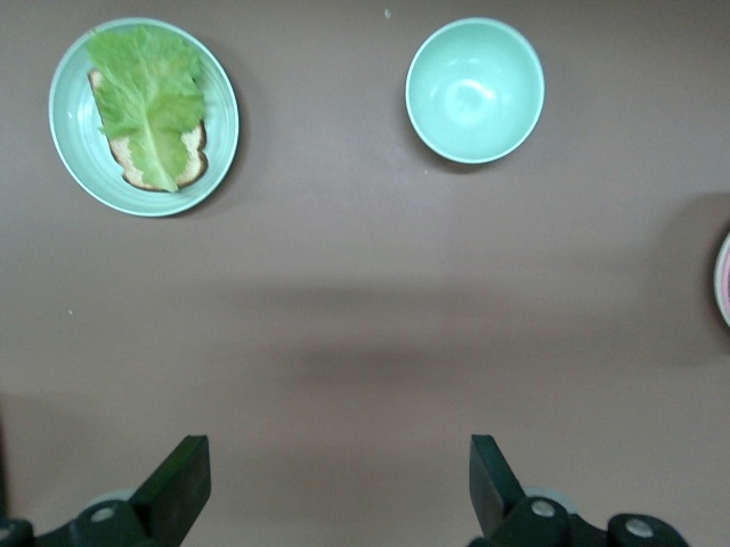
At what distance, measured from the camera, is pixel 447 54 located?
1.471ft

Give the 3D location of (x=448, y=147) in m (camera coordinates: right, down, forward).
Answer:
(0.084, -0.137, 0.460)

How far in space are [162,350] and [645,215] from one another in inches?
22.66

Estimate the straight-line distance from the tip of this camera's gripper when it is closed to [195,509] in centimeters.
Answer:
5.2

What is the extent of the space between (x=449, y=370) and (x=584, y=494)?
9.20 inches

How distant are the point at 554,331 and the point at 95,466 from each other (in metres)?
0.58

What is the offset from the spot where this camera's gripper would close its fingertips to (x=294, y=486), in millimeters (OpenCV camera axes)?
(-81, 195, 380)

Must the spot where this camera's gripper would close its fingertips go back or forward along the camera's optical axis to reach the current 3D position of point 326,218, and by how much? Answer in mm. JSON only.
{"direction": "forward", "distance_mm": 331}

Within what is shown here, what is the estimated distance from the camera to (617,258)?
19.62 inches

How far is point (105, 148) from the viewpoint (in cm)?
48.2

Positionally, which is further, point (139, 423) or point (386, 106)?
point (139, 423)

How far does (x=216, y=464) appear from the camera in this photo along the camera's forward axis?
541 millimetres

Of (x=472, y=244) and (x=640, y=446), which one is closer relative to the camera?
(x=472, y=244)

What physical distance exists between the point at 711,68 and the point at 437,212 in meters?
0.33

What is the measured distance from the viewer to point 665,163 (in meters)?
0.48

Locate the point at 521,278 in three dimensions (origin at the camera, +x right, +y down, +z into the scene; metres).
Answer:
(0.175, 0.000, 0.503)

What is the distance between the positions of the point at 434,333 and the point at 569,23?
1.194ft

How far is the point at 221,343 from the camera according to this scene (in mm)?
518

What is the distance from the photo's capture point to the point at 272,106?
47.9 cm

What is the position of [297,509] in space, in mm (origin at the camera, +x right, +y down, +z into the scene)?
(-89, 289, 549)

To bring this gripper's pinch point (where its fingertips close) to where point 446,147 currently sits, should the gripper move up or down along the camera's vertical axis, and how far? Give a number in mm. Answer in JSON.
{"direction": "up", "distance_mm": 198}

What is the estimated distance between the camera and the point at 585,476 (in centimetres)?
53.8

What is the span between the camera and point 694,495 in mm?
539

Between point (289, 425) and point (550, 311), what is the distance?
0.34 m

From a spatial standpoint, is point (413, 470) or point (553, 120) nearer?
point (553, 120)
